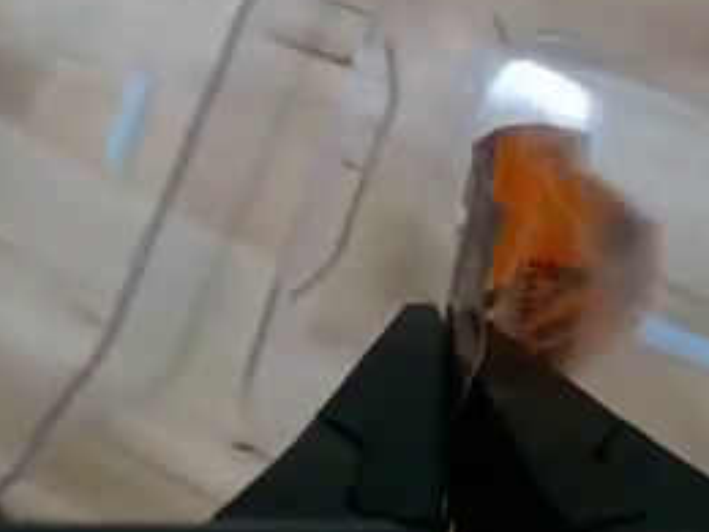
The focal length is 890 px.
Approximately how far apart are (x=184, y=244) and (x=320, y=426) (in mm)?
294

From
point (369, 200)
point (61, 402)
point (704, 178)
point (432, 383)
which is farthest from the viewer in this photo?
point (61, 402)

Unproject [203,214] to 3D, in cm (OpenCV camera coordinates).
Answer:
(-6.1, -2.1, 35.7)

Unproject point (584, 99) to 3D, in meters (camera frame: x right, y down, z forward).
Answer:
(0.084, -0.061, 0.320)

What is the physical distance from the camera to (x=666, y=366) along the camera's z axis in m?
0.315

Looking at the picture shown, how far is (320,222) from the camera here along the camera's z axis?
0.346m

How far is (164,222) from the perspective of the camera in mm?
361

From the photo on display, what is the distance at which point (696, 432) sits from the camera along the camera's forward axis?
0.313 metres

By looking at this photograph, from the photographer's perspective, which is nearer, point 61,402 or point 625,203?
point 625,203

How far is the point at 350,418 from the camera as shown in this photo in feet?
0.245

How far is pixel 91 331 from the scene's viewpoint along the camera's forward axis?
1.215ft

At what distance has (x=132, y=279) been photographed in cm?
36.5

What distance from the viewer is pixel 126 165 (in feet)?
1.198

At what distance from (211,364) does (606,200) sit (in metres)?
0.166

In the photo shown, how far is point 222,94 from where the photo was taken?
35.4 centimetres

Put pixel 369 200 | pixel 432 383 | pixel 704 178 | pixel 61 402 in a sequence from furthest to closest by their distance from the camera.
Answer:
pixel 61 402, pixel 369 200, pixel 704 178, pixel 432 383

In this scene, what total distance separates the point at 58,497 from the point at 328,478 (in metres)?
0.342

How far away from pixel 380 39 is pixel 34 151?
6.15 inches

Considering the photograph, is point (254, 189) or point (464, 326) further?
point (254, 189)

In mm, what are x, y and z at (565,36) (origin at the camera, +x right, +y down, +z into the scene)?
(78, -85, 321)

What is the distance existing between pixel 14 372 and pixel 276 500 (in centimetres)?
34.7

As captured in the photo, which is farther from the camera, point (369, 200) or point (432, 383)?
point (369, 200)

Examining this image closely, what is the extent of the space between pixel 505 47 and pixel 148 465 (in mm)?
217
